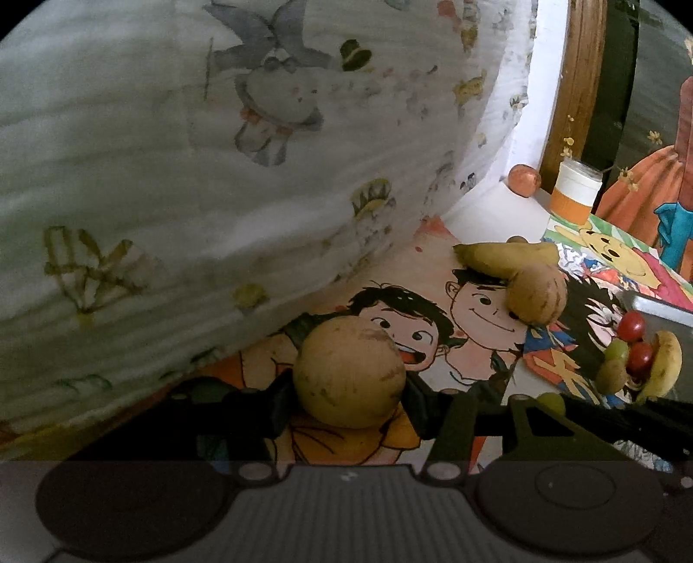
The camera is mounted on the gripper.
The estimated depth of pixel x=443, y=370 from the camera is 193 millimeters.
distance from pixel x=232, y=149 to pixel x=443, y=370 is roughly 169 millimeters
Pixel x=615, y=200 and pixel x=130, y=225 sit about 941 millimeters from each other.
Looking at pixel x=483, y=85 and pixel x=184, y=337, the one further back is pixel x=483, y=85.
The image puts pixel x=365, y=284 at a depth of 240 millimeters.
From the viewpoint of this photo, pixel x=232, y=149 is 91 millimeters away.
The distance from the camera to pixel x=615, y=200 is 586 millimeters.
